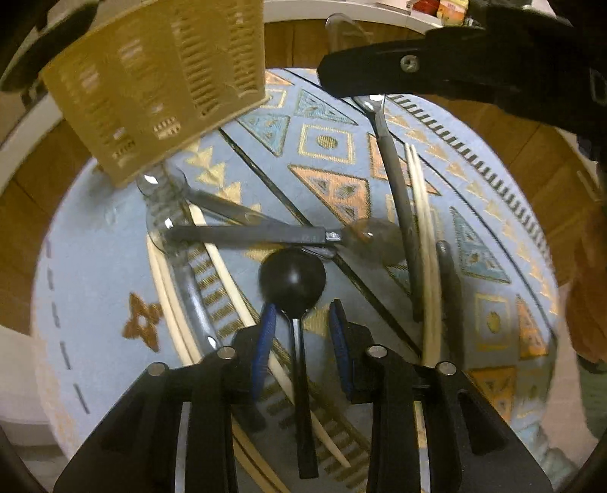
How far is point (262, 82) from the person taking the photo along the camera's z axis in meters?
0.187

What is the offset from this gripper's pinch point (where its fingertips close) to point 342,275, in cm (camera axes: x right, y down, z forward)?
(2.3, -2.1, 0.8)

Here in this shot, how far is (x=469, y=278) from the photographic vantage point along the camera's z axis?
0.141 metres

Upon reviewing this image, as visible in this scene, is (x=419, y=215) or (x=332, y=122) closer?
(x=419, y=215)

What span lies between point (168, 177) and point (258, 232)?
0.102m

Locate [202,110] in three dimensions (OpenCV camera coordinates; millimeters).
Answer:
(-89, -125, 166)

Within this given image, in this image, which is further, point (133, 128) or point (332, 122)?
point (332, 122)

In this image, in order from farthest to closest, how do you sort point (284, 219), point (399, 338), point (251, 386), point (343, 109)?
point (343, 109), point (284, 219), point (399, 338), point (251, 386)

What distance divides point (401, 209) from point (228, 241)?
103 mm

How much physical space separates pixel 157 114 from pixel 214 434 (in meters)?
0.207

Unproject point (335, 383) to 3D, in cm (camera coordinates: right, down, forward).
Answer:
(1.8, 7.3, 11.4)

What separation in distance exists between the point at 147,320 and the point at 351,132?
0.730ft

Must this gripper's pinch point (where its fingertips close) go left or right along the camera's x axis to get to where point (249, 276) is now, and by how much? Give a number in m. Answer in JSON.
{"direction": "left", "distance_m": 0.032}

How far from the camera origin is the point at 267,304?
0.402 ft

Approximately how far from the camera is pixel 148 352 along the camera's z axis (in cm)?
11.4

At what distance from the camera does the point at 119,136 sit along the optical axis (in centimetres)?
12.7

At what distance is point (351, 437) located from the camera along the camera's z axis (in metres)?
0.100

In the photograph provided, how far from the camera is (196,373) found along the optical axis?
6.4 centimetres

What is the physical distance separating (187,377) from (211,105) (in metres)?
0.208

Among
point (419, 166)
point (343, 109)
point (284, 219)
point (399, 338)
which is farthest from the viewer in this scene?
point (343, 109)

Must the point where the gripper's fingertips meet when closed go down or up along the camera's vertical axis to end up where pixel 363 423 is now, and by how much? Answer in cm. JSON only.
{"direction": "down", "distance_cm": 6.3}

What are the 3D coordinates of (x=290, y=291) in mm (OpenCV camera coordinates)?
(-7, 21, 122)

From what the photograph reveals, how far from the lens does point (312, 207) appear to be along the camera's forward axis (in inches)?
6.18

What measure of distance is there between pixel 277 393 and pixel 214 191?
14.1cm

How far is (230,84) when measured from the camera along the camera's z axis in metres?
0.163

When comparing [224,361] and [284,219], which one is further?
[284,219]

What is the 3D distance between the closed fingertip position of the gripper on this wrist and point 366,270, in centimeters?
4.7
